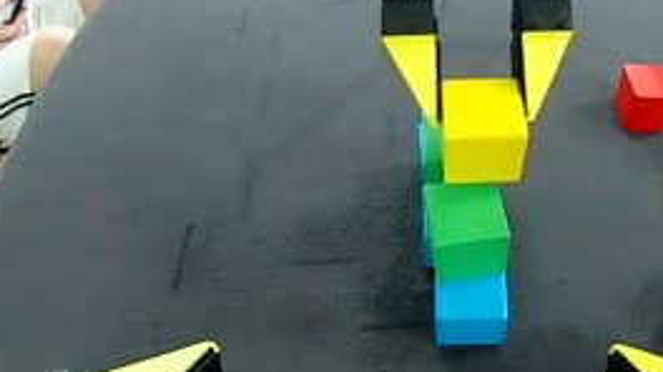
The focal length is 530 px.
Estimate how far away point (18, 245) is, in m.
0.273
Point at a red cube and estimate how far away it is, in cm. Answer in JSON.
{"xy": [646, 96], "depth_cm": 28.8}
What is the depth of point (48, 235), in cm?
27.8
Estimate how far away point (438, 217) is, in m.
0.207
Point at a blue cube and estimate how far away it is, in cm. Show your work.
Position in the image: (473, 305)
Edge pixels: (435, 309), (508, 309)
Size in the image = 508 - 435 = 73 px
Real size: about 3.0 cm
Distance = focal length * real size / size in the image = 530 * 3.0 / 73 = 21.8 cm
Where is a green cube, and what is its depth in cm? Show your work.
Position in the image: (468, 222)
Edge pixels: (430, 232), (508, 232)
Size in the image = 508 - 430 = 78 px
Real size: about 3.0 cm
Distance = focal length * real size / size in the image = 530 * 3.0 / 78 = 20.4 cm
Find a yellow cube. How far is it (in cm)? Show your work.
Position in the image: (483, 111)
Edge pixels: (485, 79), (485, 182)
Size in the image = 182 - 79 = 103 px
Real size: about 4.0 cm
Distance = focal length * real size / size in the image = 530 * 4.0 / 103 = 20.6 cm
